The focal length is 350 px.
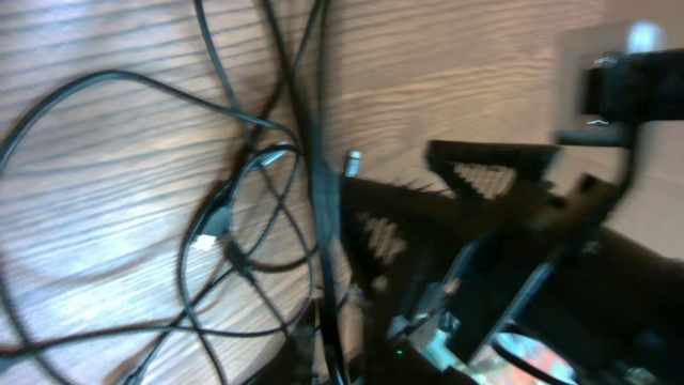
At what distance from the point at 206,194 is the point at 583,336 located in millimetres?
232

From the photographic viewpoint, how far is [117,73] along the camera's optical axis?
0.624 feet

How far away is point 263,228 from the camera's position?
298 millimetres

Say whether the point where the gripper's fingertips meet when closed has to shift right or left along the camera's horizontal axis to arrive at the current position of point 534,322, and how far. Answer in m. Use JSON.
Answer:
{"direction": "right", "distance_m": 0.078}

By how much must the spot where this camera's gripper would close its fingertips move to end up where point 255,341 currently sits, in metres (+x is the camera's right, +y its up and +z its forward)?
(-0.086, -0.114, 0.249)

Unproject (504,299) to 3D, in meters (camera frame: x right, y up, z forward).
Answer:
(0.056, -0.037, 0.120)

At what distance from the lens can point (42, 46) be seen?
0.551 ft

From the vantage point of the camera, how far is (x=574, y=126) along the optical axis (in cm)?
11.4

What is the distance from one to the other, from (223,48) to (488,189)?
191mm

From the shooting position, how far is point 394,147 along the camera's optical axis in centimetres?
37.3

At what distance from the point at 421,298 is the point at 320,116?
0.680 feet

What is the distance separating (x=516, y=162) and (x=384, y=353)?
171 mm

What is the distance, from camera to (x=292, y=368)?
0.198 feet

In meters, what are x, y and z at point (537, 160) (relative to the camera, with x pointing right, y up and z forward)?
(0.108, 0.018, 0.193)

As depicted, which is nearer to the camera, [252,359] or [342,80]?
[342,80]

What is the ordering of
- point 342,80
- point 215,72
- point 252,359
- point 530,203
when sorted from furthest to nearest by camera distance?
point 252,359 → point 342,80 → point 215,72 → point 530,203

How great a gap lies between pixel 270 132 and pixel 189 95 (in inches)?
2.58

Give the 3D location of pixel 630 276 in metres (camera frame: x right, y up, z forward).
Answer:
(0.103, -0.030, 0.123)

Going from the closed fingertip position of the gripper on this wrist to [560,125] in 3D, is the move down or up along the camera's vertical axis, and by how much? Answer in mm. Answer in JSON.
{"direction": "up", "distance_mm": 57}

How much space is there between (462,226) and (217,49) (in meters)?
0.19

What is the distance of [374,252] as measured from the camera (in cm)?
14.6

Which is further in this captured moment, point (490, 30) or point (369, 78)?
point (490, 30)

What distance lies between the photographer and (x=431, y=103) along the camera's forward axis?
0.39 meters

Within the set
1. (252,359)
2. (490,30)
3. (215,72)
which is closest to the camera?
(215,72)

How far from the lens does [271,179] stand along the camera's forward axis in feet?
0.94

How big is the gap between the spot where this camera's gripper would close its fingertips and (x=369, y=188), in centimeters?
6.1

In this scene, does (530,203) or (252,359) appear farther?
(252,359)
